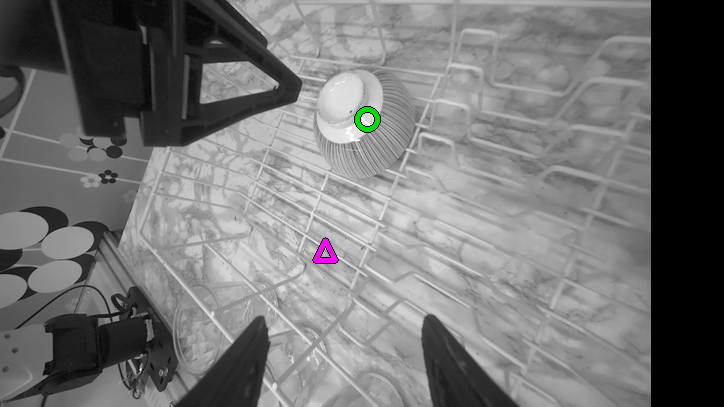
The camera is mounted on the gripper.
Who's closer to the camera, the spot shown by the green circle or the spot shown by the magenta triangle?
The spot shown by the green circle.
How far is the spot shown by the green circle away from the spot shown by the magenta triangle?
About 159 millimetres apart.
